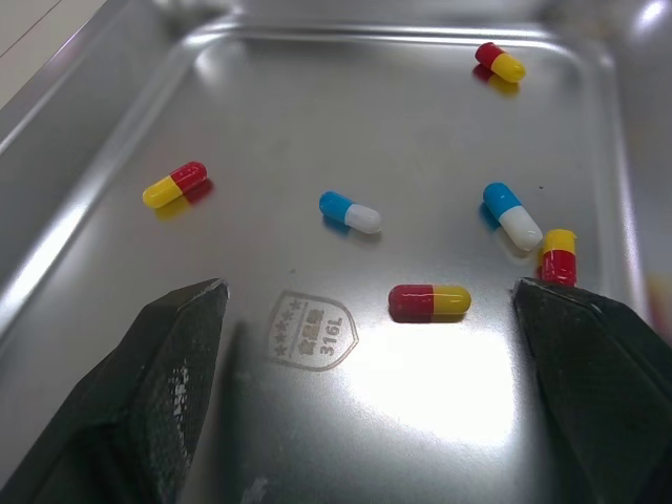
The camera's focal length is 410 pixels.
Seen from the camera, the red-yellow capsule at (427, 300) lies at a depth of 10.1 cm.
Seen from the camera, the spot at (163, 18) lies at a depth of 17.4 cm.
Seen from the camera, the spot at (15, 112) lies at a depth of 13.3 cm.
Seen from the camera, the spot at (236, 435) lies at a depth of 9.6 cm.
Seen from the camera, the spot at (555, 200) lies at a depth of 12.0 cm.
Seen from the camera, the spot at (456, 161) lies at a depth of 13.5 cm.
